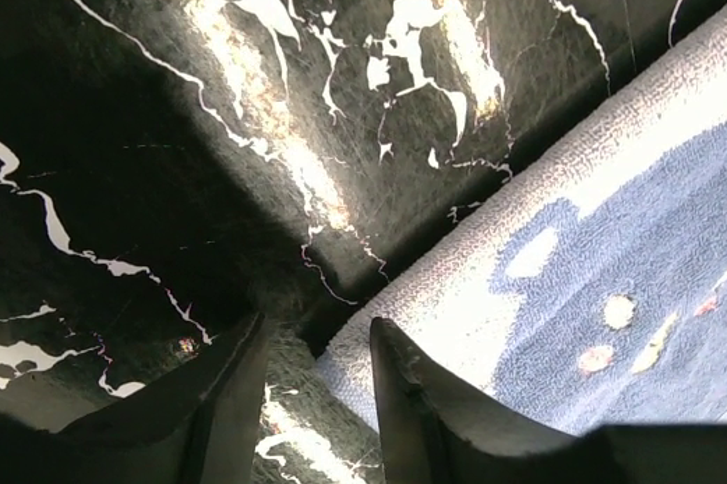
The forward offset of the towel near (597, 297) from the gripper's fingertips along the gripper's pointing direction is 0.033 metres.
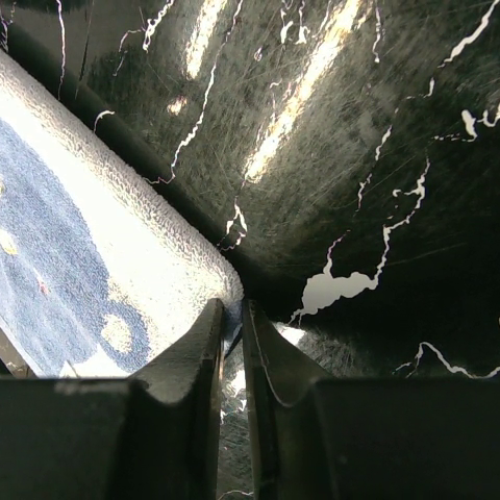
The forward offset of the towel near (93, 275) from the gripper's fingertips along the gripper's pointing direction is 0.039 metres.
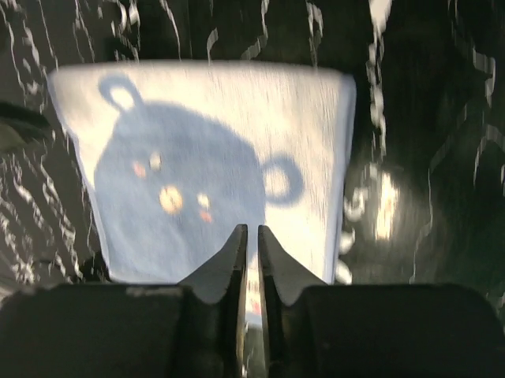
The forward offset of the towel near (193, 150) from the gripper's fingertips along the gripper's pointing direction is 0.109 metres.
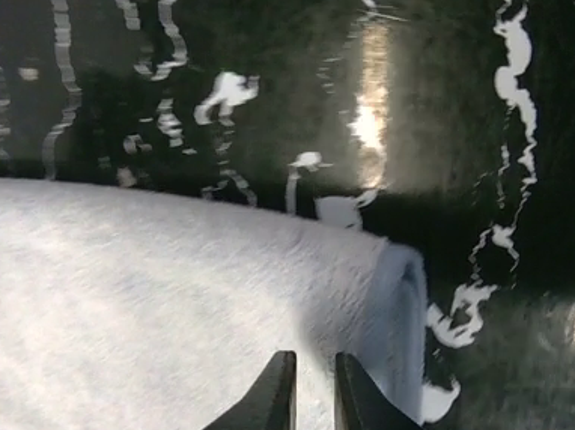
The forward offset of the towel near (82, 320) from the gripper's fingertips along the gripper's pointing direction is 0.053 metres.
